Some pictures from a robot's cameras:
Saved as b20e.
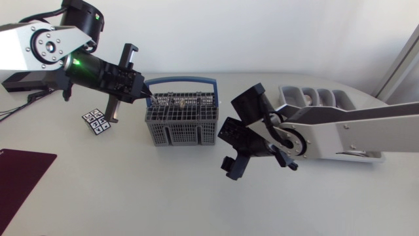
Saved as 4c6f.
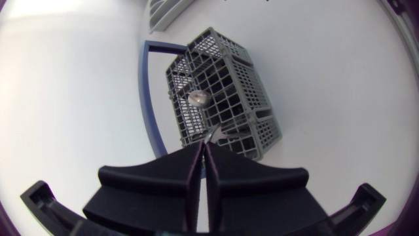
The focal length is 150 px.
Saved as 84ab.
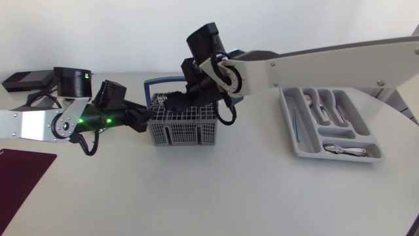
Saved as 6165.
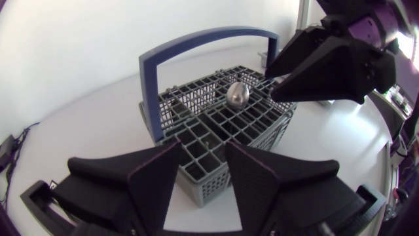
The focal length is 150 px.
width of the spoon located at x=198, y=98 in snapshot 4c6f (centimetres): 3.4
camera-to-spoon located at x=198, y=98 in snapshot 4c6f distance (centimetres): 21.3
